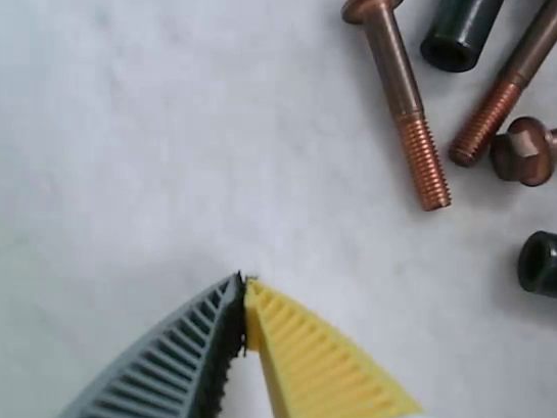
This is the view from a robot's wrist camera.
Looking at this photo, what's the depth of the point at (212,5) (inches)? 6.4 inches
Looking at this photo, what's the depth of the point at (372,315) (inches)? 5.5 inches
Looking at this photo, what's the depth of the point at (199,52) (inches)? 6.3 inches
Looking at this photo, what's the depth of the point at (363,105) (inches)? 6.0 inches
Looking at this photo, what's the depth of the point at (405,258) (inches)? 5.6 inches
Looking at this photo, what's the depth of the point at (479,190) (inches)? 5.7 inches
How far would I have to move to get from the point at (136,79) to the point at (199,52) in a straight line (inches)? 0.9 inches
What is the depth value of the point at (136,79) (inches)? 6.2 inches
